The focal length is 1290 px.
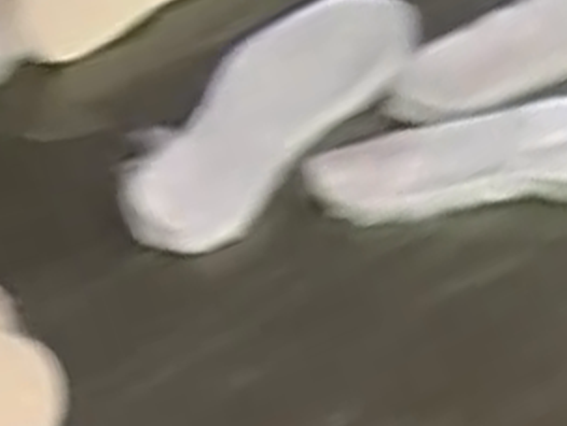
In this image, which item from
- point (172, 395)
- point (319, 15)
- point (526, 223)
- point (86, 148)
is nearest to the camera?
point (172, 395)

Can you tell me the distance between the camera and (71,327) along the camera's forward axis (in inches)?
25.86

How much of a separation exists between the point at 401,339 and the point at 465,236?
0.286 feet

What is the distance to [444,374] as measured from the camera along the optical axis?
2.022ft

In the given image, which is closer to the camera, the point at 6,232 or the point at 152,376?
the point at 152,376

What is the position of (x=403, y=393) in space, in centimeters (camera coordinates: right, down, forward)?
(5.7, 8.5, 60.9)

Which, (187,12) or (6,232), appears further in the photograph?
(187,12)

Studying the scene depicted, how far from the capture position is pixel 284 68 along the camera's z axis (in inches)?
31.76

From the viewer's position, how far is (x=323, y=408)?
60.5 cm

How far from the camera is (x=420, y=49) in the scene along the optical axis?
2.728 ft

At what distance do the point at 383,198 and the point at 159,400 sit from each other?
0.586 feet

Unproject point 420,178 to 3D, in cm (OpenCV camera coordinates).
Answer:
(7.7, -1.9, 73.2)

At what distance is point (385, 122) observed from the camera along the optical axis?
2.564 feet

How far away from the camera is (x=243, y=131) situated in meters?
0.733

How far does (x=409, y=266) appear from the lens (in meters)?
0.684

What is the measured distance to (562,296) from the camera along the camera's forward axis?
0.651 m

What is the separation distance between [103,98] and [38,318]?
264 millimetres

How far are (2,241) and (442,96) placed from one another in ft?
0.911

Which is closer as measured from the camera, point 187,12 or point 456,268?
point 456,268

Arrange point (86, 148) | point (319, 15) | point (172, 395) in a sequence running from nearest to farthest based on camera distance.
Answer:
point (172, 395), point (86, 148), point (319, 15)

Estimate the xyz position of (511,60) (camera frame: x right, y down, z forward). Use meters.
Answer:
(0.140, -0.093, 0.797)

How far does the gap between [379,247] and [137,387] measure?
155mm

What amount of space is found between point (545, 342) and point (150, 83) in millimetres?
369
